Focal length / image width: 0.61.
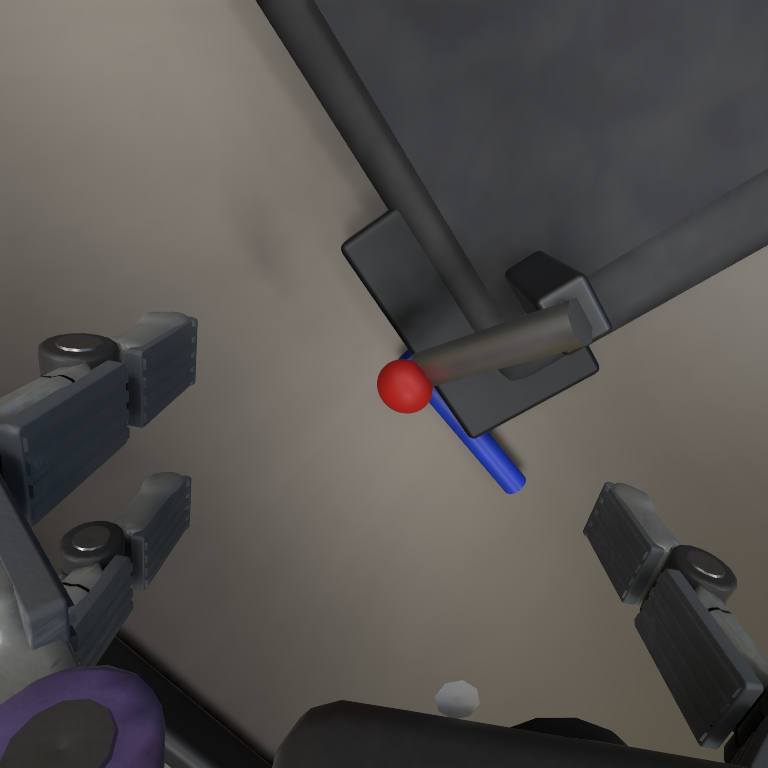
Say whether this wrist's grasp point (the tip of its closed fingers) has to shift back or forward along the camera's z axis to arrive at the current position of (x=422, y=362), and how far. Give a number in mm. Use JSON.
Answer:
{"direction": "forward", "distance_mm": 56}

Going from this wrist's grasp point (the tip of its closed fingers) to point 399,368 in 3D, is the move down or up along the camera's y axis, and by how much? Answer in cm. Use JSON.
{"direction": "up", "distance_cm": 3.3}

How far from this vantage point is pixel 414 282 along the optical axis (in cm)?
23.8

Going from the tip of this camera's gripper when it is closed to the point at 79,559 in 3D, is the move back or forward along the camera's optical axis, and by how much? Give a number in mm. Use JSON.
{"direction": "back", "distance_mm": 34}

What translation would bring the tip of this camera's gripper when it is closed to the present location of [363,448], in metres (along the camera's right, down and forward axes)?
(-0.017, 0.014, 0.154)

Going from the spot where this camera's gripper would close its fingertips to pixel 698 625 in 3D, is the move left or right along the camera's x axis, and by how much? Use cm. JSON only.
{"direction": "right", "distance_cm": 6.4}

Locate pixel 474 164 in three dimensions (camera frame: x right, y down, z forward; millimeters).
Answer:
(39, -94, 206)

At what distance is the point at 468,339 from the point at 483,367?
1.3 cm

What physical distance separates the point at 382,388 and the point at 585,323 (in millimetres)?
86

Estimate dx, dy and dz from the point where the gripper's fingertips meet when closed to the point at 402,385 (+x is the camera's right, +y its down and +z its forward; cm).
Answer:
(0.4, -2.6, 5.3)

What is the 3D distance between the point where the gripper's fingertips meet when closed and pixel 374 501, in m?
0.178

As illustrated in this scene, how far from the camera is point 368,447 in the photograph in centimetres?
30.5

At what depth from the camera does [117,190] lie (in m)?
0.250

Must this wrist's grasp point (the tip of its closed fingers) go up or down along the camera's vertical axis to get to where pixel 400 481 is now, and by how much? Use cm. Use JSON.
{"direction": "down", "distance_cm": 3.7}

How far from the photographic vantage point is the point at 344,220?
0.251 meters

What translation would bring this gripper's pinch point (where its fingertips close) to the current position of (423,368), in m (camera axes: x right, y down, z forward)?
(0.013, -0.034, 0.056)

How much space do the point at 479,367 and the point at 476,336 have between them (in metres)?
0.012

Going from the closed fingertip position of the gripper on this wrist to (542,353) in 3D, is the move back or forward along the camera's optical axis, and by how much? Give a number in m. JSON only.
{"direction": "forward", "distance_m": 0.021}

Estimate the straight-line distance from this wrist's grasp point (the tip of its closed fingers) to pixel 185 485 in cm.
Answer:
6.7

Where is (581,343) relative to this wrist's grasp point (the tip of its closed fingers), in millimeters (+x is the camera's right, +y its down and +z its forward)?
(63, -41, 11)
